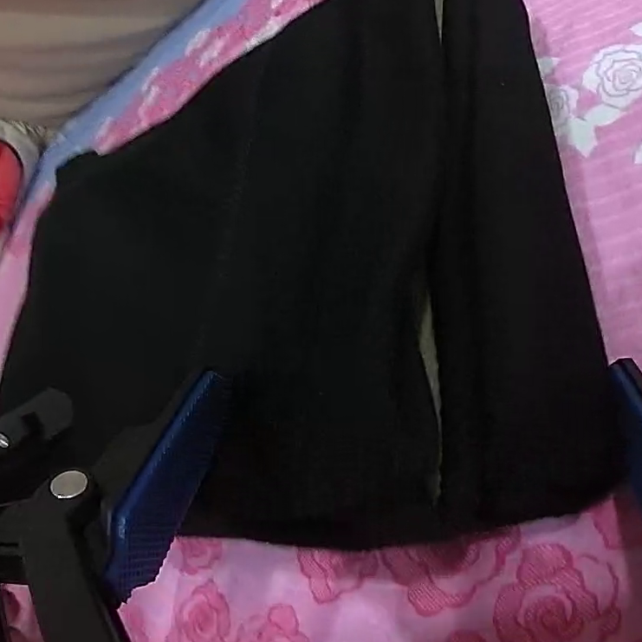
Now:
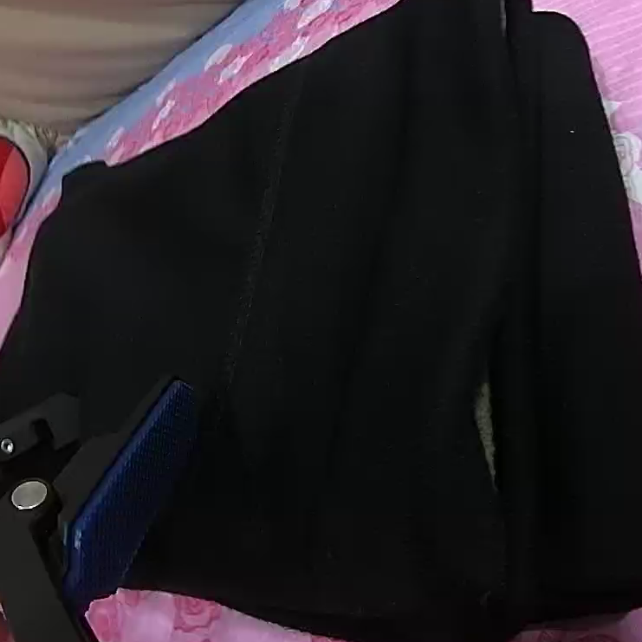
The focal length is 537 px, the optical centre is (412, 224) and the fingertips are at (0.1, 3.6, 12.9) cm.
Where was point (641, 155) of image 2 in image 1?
[577, 104]
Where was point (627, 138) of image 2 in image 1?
[565, 90]
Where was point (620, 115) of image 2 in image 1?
[559, 70]
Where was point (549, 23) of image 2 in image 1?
out of view
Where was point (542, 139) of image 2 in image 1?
[480, 94]
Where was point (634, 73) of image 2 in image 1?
[573, 30]
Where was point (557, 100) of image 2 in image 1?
[491, 63]
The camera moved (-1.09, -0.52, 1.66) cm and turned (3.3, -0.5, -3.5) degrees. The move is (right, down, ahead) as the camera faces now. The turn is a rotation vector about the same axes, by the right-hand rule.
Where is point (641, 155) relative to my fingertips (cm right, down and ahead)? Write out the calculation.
In image 1: (577, 104)
Lens distortion: too large to triangulate
Estimated depth ≈ 14.4 cm
Right of the camera ≈ 6.6 cm
Down from the camera ≈ -2.0 cm
From the fingertips = (right, down, depth) - fingertips = (6.6, -2.0, 14.4) - (0.1, 3.6, 12.9) = (6.5, -5.6, 1.5) cm
Is that point where the fingertips would close? no
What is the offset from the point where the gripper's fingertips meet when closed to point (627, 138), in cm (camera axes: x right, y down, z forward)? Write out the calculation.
In image 1: (565, 90)
Lens distortion: too large to triangulate
Estimated depth ≈ 15.1 cm
Right of the camera ≈ 6.5 cm
Down from the camera ≈ -2.6 cm
From the fingertips = (right, down, depth) - fingertips = (6.5, -2.6, 15.1) - (0.1, 3.6, 12.9) = (6.4, -6.2, 2.2) cm
Is that point where the fingertips would close? no
